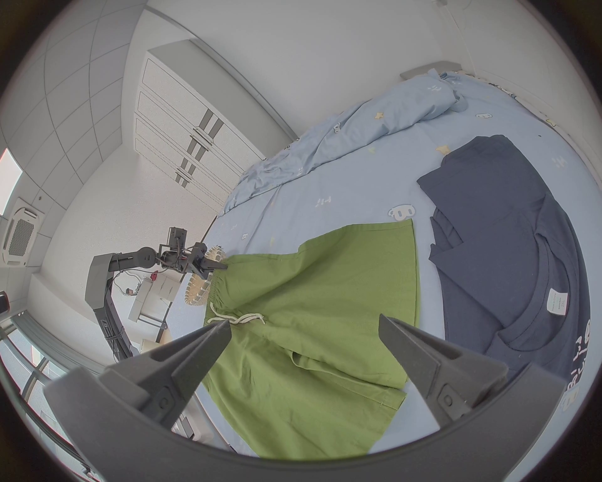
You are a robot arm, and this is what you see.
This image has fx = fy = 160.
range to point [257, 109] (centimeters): 125.1
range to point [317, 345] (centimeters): 21.7
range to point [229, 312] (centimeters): 39.6
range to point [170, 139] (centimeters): 125.5
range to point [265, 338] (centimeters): 28.2
